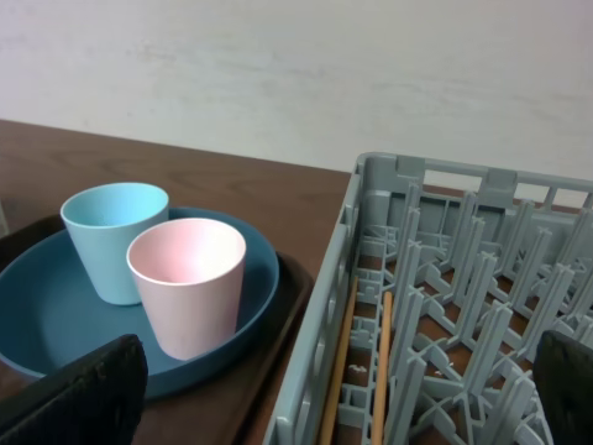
If an object at the centre and the pink cup were listed from right to left, would the pink cup be listed before or after the centre object?
A. before B. after
Answer: B
Could a small rightward step, from the camera's view, help line the gripper up with the pink cup?
A. no B. yes
Answer: A
